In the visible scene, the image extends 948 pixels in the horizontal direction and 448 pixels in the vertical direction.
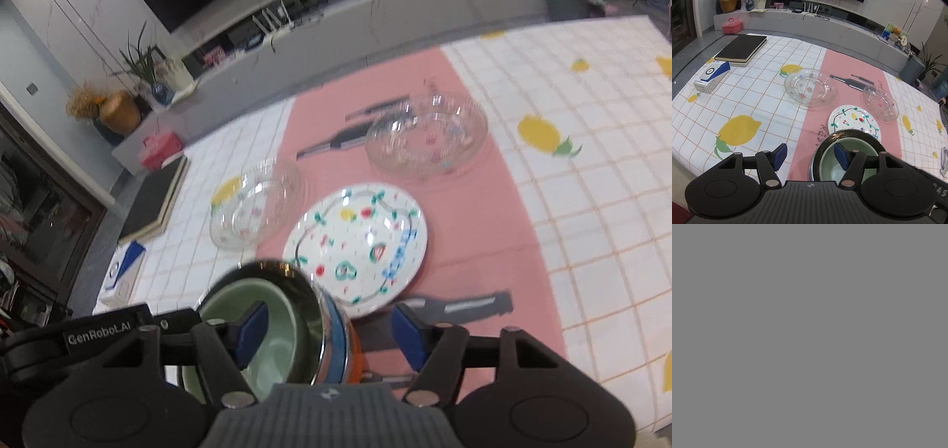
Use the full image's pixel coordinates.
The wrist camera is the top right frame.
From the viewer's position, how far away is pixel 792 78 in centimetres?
35.0

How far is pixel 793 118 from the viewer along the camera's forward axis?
0.932ft

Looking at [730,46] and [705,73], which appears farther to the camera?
[730,46]

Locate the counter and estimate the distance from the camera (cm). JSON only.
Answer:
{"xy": [744, 96], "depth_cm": 29.1}

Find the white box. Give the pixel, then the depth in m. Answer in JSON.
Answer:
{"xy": [710, 79], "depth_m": 0.264}

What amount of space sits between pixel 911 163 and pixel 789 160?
346 millimetres

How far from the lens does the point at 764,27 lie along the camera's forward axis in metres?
1.352

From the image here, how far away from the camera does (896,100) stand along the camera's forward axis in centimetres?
41.4

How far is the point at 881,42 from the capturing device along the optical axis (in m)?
1.238

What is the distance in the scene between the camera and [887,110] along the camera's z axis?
36.3cm

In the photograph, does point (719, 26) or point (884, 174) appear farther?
point (719, 26)

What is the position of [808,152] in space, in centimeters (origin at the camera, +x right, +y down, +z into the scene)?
(-0.3, 7.4, 24.8)

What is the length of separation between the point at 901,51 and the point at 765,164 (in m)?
1.958

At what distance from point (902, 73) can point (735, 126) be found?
1.908 metres

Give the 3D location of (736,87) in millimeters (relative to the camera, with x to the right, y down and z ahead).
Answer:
(-199, -75, 303)

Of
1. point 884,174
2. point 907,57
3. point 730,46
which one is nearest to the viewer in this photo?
point 884,174

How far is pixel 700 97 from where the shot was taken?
261 mm

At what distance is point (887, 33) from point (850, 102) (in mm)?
1688

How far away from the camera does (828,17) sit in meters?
1.265
